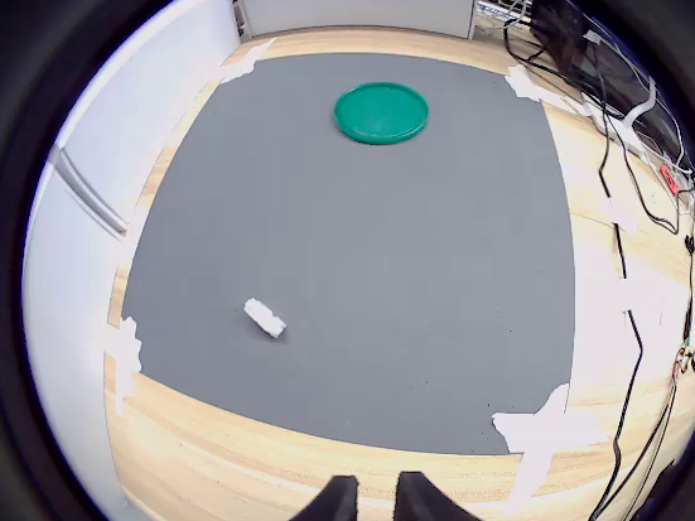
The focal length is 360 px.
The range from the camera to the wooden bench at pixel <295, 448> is 21.0 centimetres.
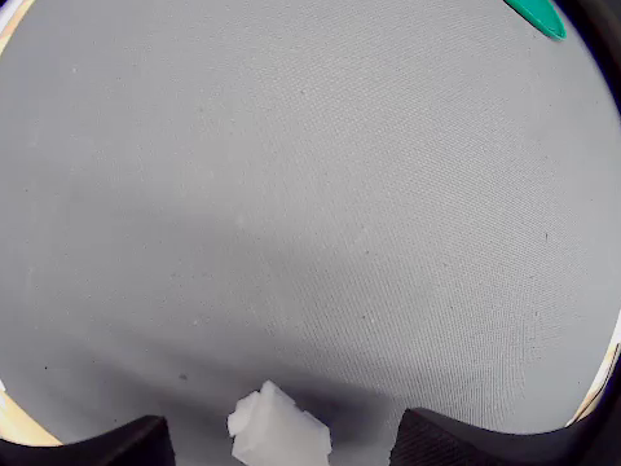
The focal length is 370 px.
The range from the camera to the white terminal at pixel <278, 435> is 6.8 centimetres.
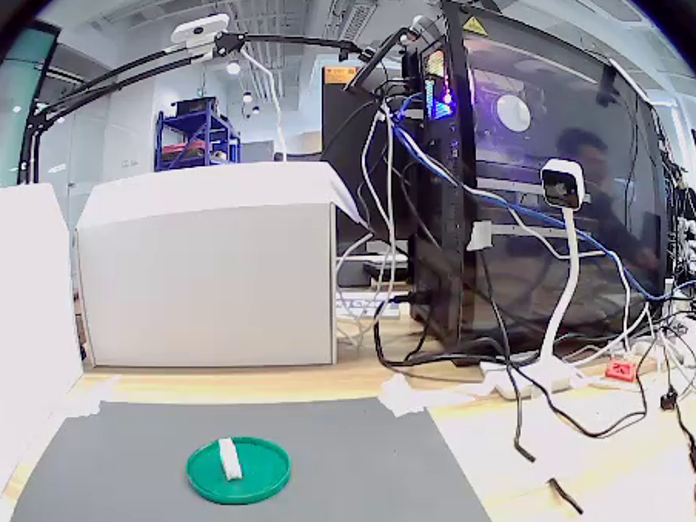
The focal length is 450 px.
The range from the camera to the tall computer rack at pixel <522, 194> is 47.9 centimetres.
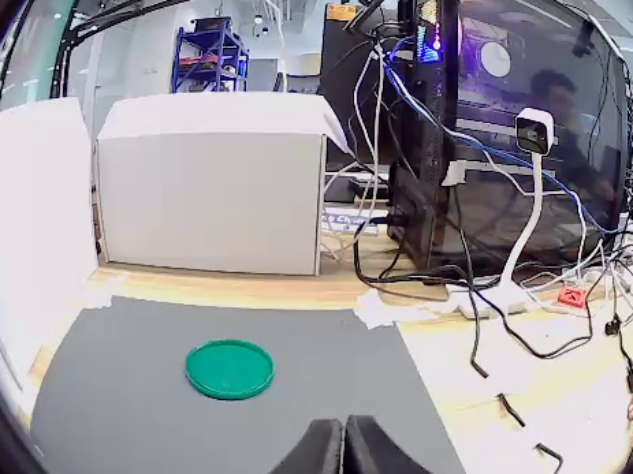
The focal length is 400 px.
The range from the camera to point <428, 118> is 45.6 centimetres.
